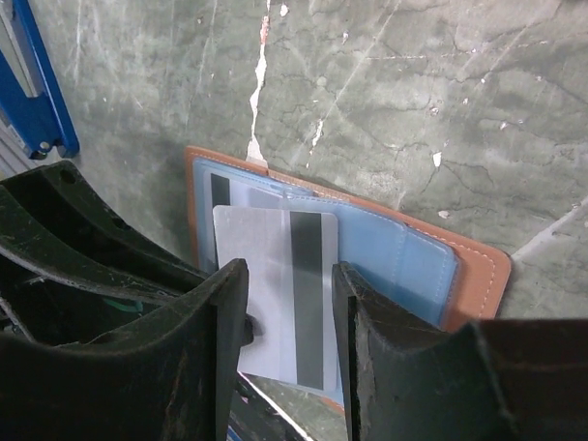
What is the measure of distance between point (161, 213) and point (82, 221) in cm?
7.8

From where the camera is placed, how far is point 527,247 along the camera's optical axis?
10.6cm

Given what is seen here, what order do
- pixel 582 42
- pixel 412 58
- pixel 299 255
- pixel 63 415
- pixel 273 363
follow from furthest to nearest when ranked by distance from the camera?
pixel 273 363, pixel 299 255, pixel 412 58, pixel 582 42, pixel 63 415

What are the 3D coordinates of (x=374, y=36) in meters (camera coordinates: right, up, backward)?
(0.026, 0.059, -0.121)

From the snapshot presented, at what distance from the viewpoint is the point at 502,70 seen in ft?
0.327

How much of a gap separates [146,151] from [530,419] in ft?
0.820

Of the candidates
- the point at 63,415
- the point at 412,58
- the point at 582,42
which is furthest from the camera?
the point at 412,58

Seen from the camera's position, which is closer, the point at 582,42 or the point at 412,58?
the point at 582,42

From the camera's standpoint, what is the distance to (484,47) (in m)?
0.101

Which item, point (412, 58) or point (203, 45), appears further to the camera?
point (203, 45)

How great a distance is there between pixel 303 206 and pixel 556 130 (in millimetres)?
89

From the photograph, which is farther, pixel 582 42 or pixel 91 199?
pixel 91 199

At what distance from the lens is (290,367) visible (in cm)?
17.8

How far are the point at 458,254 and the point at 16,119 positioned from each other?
1.093 ft

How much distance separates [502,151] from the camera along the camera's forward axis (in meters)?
0.105

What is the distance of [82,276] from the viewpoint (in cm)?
15.2

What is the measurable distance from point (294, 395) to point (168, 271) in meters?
0.095

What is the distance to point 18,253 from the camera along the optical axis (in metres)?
0.144

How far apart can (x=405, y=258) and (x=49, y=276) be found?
134 mm

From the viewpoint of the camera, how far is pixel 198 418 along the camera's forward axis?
0.081 metres

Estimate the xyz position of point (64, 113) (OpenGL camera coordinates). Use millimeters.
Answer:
(-188, 88, -315)

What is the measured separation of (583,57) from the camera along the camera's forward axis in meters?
0.088

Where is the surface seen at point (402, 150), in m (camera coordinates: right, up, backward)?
(0.036, 0.023, -0.125)
